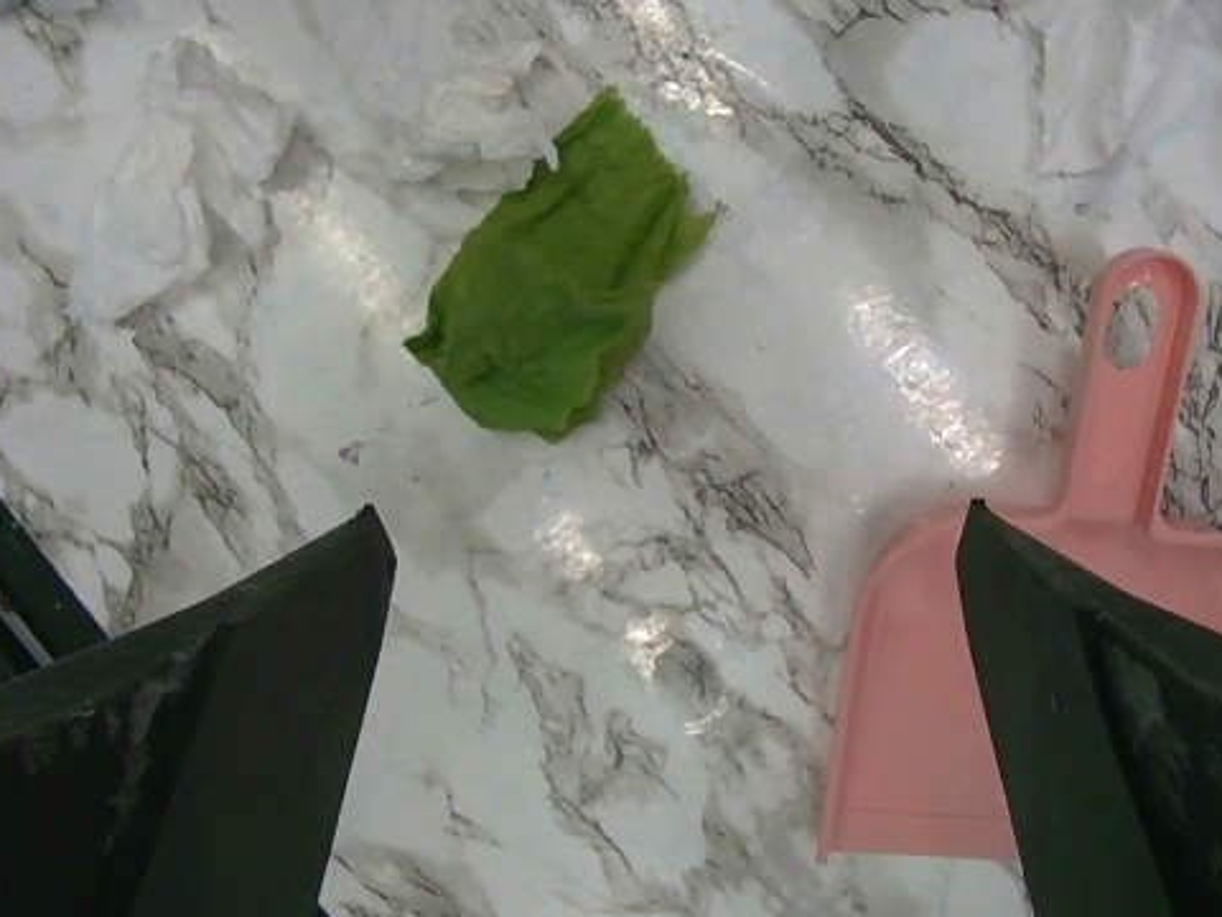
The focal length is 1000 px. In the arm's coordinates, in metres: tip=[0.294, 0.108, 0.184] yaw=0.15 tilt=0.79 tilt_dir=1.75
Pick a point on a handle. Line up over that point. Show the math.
Handle: at (1126, 408)
Where the gripper would land: (708, 429)
Offset right in the picture: about 0.119 m
Offset up in the picture: about 0.008 m
Picture right, in the arm's axes = (cos(yaw), sin(yaw)) = (cos(0.15), sin(0.15)) = (0.989, 0.149)
Picture up, in the arm's axes = (-sin(yaw), cos(yaw)) = (-0.149, 0.989)
Move = offset right * picture right + offset up * picture up = 0.119 * (0.989, 0.149) + 0.008 * (-0.149, 0.989) = (0.116, 0.026) m
Target = tip + move = (0.294, 0.108) + (0.116, 0.026) = (0.410, 0.134) m
Distance to move = sqrt(0.116^2 + 0.026^2) = 0.119 m
Lined up before moving (within 0.02 m)? 0.119 >= 0.02, so no
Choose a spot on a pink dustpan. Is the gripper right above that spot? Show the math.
Pink dustpan: at (917, 788)
Where the gripper would land: (708, 429)
Offset right in the picture: about 0.068 m
Offset up in the picture: about -0.119 m
Picture right, in the arm's axes = (cos(yaw), sin(yaw)) = (cos(0.15), sin(0.15)) = (0.989, 0.149)
Picture up, in the arm's axes = (-sin(yaw), cos(yaw)) = (-0.149, 0.989)
Move = offset right * picture right + offset up * picture up = 0.068 * (0.989, 0.149) + (-0.119) * (-0.149, 0.989) = (0.085, -0.108) m
Target = tip + move = (0.294, 0.108) + (0.085, -0.108) = (0.379, 0.000) m
Distance to move = sqrt(0.085^2 + (-0.108)^2) = 0.137 m
Lined up (within 0.02 m)? 0.137 >= 0.02, so no
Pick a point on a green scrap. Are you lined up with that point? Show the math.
Green scrap: at (543, 299)
Where the gripper would land: (708, 429)
Offset right in the picture: about -0.043 m
Offset up in the picture: about 0.040 m
Picture right, in the arm's axes = (cos(yaw), sin(yaw)) = (cos(0.15), sin(0.15)) = (0.989, 0.149)
Picture up, in the arm's axes = (-sin(yaw), cos(yaw)) = (-0.149, 0.989)
Move = offset right * picture right + offset up * picture up = -0.043 * (0.989, 0.149) + 0.040 * (-0.149, 0.989) = (-0.048, 0.033) m
Target = tip + move = (0.294, 0.108) + (-0.048, 0.033) = (0.246, 0.141) m
Distance to move = sqrt((-0.048)^2 + 0.033^2) = 0.058 m
Lined up (within 0.02 m)? 0.058 >= 0.02, so no
